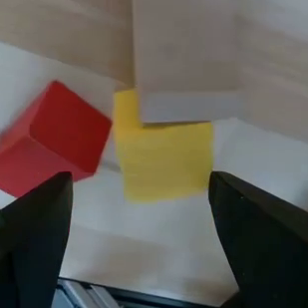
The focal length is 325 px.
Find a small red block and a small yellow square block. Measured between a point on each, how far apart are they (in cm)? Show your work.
Small red block: pixel (47, 139), depth ≈ 11.0 cm
Small yellow square block: pixel (164, 154), depth ≈ 10.4 cm
Difference in the image plane ≈ 3.9 cm
Depth difference = 11.0 - 10.4 = 0.6 cm
Total distance = √(difference in the image plane² + depth difference²) = √(3.9² + 0.6²) = 3.9 cm
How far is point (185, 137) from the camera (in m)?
0.102
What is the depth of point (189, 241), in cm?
19.0
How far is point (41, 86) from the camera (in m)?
0.126
